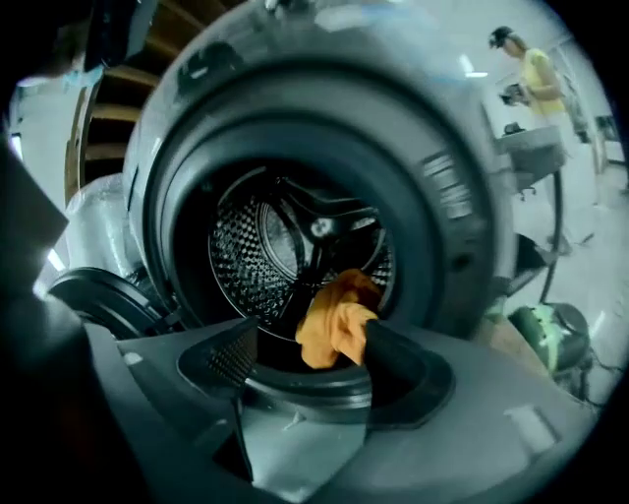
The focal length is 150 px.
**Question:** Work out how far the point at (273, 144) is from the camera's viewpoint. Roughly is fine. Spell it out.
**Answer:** Nine centimetres

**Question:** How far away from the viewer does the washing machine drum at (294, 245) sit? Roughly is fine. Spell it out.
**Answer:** Sixty centimetres

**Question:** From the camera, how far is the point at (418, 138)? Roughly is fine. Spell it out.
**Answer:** Seven centimetres

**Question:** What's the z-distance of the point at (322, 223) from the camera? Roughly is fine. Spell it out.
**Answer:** Fifty-seven centimetres

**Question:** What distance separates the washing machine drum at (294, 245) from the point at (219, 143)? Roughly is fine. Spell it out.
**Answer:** Fifty centimetres

